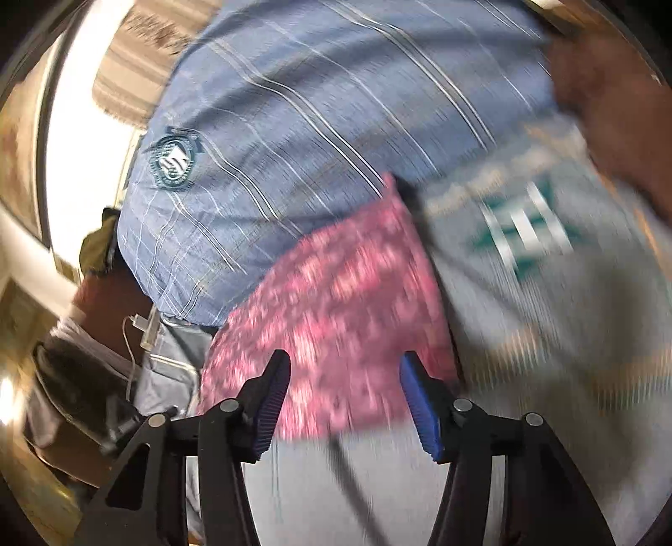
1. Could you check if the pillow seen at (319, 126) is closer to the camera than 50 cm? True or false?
True.
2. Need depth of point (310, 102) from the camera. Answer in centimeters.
It's roughly 25.9 cm from the lens.
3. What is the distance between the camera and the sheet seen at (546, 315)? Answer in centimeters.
It's roughly 13.6 cm from the lens.
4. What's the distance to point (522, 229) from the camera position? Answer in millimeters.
Point (522, 229) sits about 179 mm away.
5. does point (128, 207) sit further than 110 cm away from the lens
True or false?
False.
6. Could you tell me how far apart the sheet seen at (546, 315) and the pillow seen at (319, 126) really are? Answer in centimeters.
It comes to 31.0 cm.
